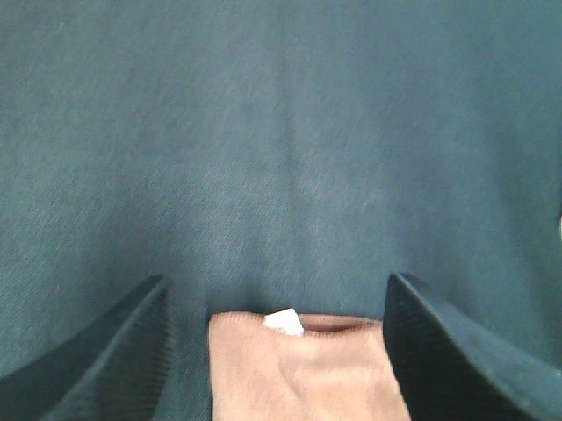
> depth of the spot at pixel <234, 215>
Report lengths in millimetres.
333 millimetres
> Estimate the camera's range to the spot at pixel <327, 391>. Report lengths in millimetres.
311 millimetres
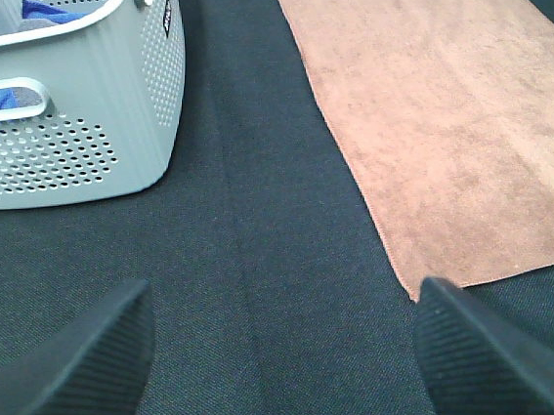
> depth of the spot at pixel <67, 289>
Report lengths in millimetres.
399 millimetres
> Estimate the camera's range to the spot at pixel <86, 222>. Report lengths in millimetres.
439 millimetres
